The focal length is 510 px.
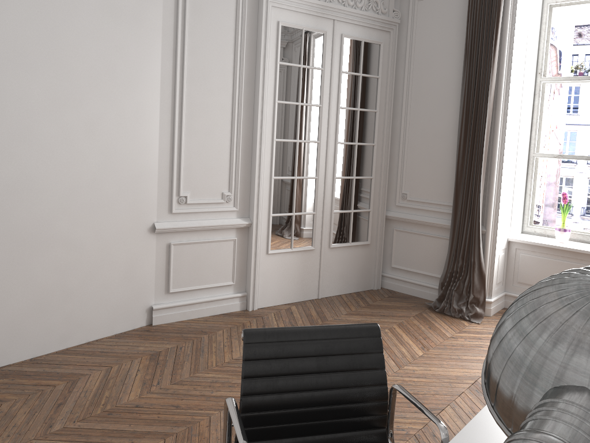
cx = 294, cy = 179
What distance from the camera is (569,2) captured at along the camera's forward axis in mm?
4905

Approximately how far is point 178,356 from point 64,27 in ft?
7.60

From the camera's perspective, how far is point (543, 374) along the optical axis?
401mm

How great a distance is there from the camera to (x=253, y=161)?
14.4ft

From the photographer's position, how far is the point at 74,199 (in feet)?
11.4

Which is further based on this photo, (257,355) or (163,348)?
(163,348)

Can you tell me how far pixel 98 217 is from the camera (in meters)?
3.63

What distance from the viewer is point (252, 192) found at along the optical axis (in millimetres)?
4406

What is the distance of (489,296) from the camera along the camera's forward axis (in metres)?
4.68

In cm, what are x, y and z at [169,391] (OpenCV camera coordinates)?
(-75, 125, 303)

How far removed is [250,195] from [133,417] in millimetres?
2105

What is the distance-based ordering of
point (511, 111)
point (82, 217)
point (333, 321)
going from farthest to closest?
point (511, 111) → point (333, 321) → point (82, 217)

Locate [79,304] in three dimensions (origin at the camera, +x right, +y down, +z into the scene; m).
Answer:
(-1.52, 0.88, 3.58)

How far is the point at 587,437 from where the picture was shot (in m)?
0.34

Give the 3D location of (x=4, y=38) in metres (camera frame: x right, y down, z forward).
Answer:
(-1.74, -0.85, 3.06)

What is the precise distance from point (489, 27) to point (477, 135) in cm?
96

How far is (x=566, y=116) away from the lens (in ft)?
24.1

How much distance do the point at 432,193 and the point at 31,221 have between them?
3.52 metres

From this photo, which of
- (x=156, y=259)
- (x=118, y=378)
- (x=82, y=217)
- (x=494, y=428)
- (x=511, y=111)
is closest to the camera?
(x=494, y=428)

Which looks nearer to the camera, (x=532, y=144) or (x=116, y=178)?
(x=116, y=178)

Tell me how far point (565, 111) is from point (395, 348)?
5229 mm

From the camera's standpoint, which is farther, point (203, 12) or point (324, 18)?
point (324, 18)

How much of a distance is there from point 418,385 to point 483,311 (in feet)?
5.07
